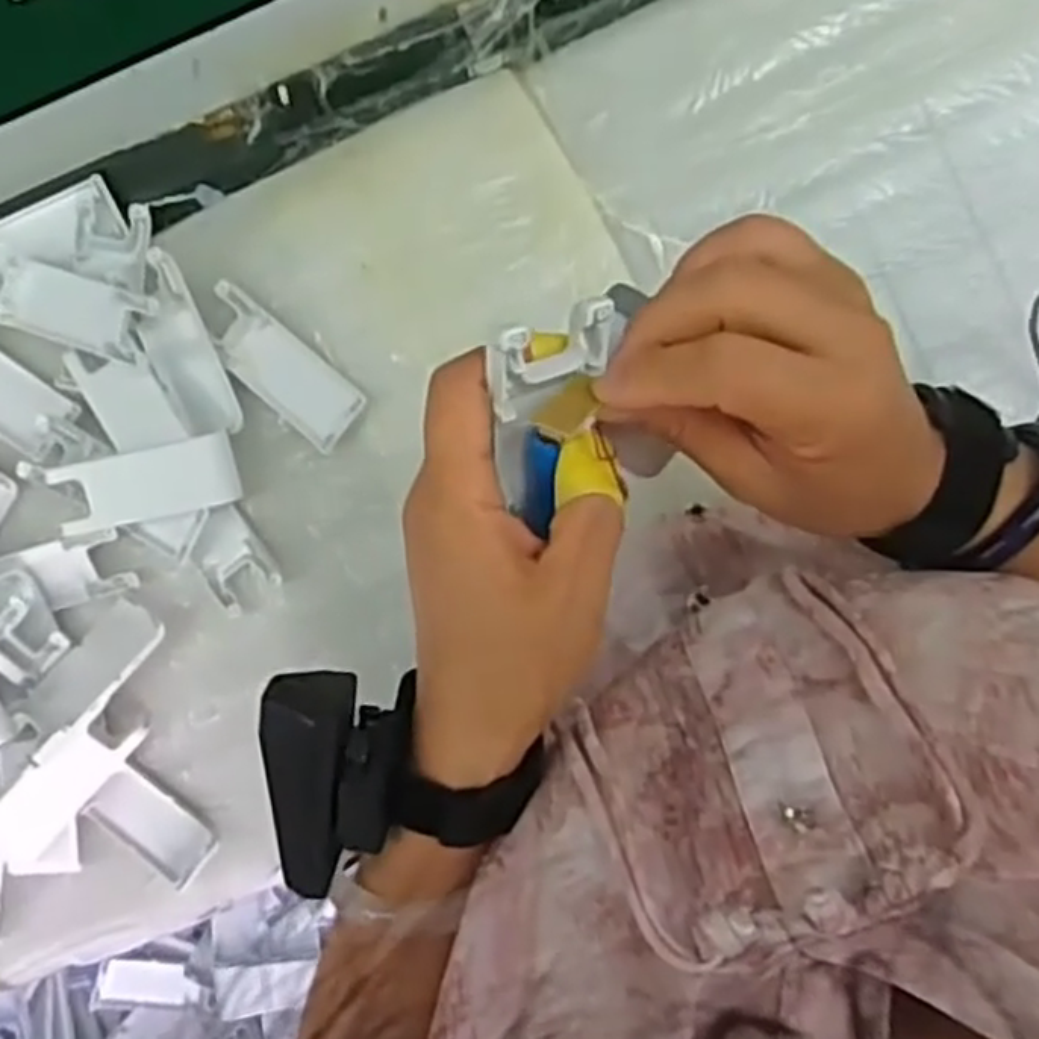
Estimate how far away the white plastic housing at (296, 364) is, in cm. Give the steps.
Opposite edges: (214, 288), (360, 414)
True span ~ 10.6 cm
Apparent span = sqrt((360 - 214)**2 + (414 - 288)**2) = 193 px
Focal length ~ 1030 px
Distance from the camera = focal length * true span / apparent span = 1030 * 10.6 / 193 = 56.6 cm
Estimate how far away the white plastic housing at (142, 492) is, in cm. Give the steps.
Opposite edges: (49, 485), (230, 444)
True span ~ 10.2 cm
Apparent span = sqrt((230 - 49)**2 + (485 - 444)**2) = 186 px
Distance from the camera = focal length * true span / apparent span = 1030 * 10.2 / 186 = 56.5 cm
